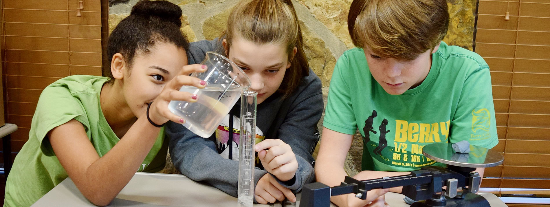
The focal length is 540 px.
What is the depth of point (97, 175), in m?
1.03
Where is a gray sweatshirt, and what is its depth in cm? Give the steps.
Position in the image: (268, 122)
Edges: (170, 155), (320, 117)
Size in the image = √((320 − 170)² + (155 − 117)²) = 155 px
Actual size ≈ 36.2 cm
Distance from the camera = focal length × actual size ÷ size in the image = 540 × 36.2 ÷ 155 = 126.1 cm
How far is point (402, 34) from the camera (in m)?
1.02
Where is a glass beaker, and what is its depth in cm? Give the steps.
Position in the image: (211, 95)
Edges: (189, 128), (233, 62)
Size in the image = √((233 − 189)² + (128 − 62)²) = 79 px
Actual size ≈ 13.8 cm
Distance from the camera = focal length × actual size ÷ size in the image = 540 × 13.8 ÷ 79 = 94.3 cm
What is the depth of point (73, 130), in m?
1.11
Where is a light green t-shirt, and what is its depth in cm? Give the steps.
Position in the image: (412, 109)
Edges: (325, 116), (491, 101)
Size in the image = √((491 − 325)² + (116 − 101)²) = 167 px
Actual size ≈ 37.5 cm
Distance from the camera = focal length × actual size ÷ size in the image = 540 × 37.5 ÷ 167 = 121.3 cm
